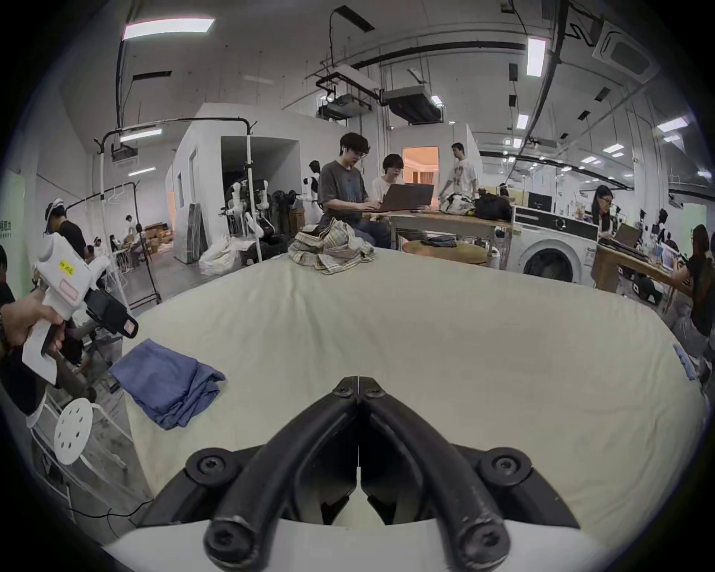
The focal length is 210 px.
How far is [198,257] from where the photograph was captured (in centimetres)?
338.3

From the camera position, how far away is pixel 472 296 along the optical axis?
0.549 m

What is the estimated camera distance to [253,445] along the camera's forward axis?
7.88 inches

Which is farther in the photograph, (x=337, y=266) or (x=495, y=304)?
(x=337, y=266)

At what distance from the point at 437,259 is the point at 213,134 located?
424.3 cm

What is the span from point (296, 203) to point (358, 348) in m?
4.802

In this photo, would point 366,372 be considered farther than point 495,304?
No

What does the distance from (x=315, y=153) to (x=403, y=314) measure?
17.455 feet

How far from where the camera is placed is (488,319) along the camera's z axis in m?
0.439

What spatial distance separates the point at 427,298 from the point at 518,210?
92.4 centimetres

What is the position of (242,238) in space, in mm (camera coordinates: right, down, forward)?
(-1888, -783, 3096)

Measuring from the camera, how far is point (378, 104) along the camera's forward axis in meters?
4.459

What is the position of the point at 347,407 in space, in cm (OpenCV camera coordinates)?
(-0.4, 4.6, 7.3)

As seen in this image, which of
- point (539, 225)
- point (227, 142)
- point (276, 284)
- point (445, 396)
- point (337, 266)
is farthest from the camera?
point (227, 142)

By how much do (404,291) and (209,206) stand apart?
12.770 ft

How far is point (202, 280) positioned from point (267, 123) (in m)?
3.405

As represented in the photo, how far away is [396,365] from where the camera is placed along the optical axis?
1.106ft

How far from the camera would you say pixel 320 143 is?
452.8 centimetres

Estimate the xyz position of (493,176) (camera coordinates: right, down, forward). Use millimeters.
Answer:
(4677, -3784, 5682)

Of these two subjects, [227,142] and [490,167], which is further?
[490,167]

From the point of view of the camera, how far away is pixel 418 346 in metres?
0.377

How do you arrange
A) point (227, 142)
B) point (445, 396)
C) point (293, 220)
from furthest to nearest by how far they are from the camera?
point (293, 220) > point (227, 142) > point (445, 396)

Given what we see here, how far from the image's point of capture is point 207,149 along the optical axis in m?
2.598
